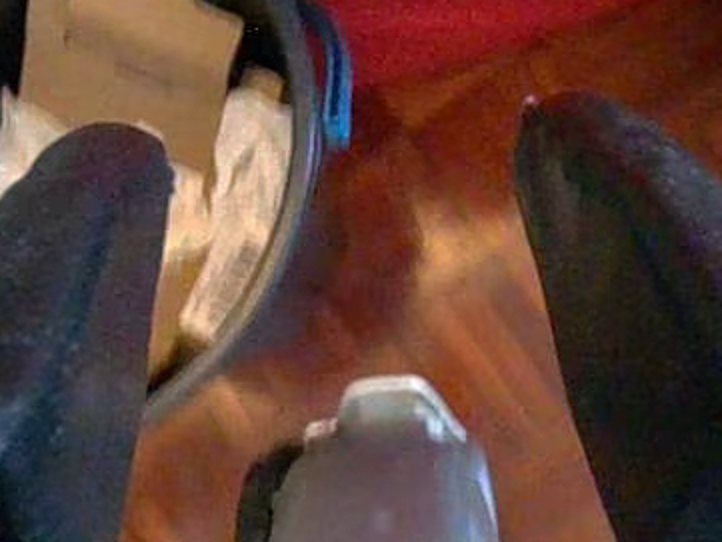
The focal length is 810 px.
i need the depth for the spot at pixel <545, 403>
A: 57 centimetres
B: 37 centimetres
-> A
Report the depth value at the spot at pixel <635, 217>.
A: 35 centimetres
B: 7 centimetres
C: 12 centimetres
D: 21 centimetres
-> B
Compare the depth of the spot at pixel <621, 207> and the spot at pixel <221, 33>. Which is farther?
A: the spot at pixel <621, 207>
B: the spot at pixel <221, 33>
-> B
Let me know the depth of the spot at pixel <359, 281>.
A: 39 centimetres
B: 93 centimetres
C: 25 centimetres
D: 60 centimetres
-> D
Distance of the spot at pixel <5, 115> from the lens?
A: 85 centimetres
B: 160 centimetres
C: 45 centimetres
-> C
